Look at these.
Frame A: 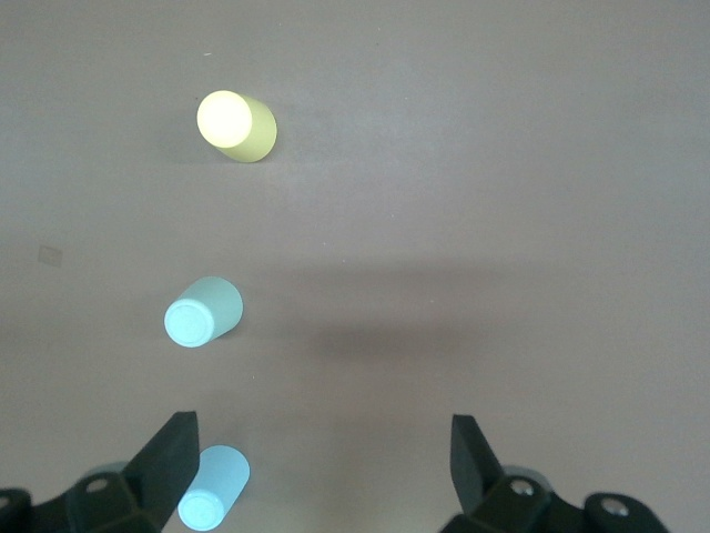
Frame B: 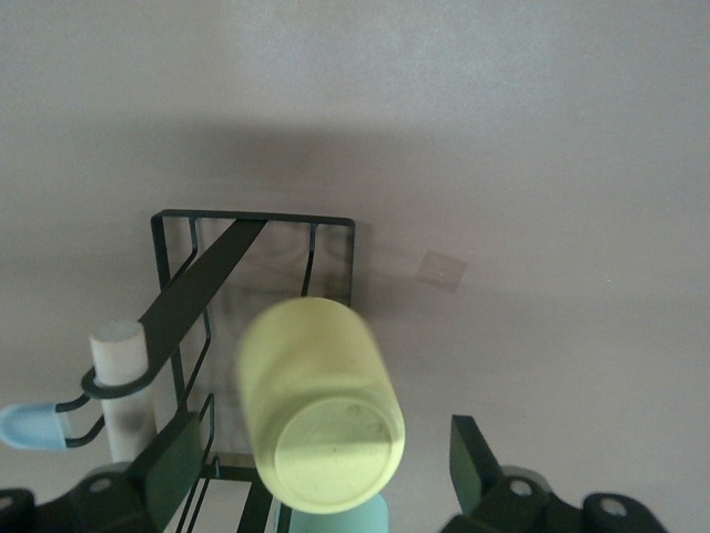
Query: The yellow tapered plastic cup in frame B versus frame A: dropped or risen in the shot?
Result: dropped
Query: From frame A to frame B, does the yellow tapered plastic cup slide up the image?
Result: no
